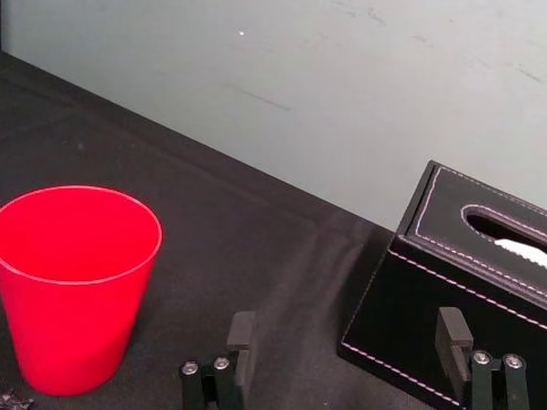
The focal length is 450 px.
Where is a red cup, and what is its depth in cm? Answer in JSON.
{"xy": [71, 286], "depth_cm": 15.7}
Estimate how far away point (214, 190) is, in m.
0.384
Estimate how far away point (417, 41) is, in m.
0.623
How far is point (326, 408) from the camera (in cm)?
24.1
